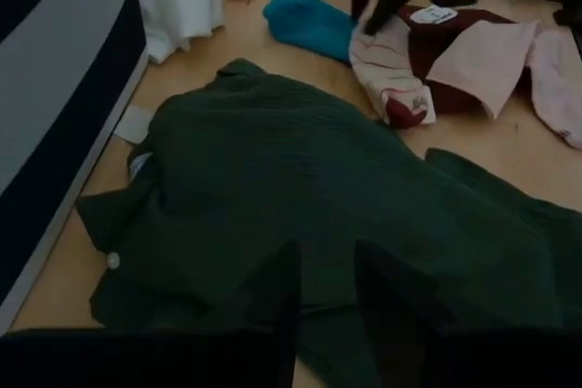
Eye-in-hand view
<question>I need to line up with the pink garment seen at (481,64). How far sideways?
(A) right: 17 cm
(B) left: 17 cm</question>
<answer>A</answer>
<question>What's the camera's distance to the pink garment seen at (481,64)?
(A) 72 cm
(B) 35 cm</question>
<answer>B</answer>
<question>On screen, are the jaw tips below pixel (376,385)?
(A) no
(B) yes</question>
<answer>A</answer>
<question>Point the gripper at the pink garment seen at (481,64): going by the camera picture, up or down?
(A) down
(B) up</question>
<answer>B</answer>
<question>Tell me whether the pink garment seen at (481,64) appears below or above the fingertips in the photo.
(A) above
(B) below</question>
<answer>A</answer>
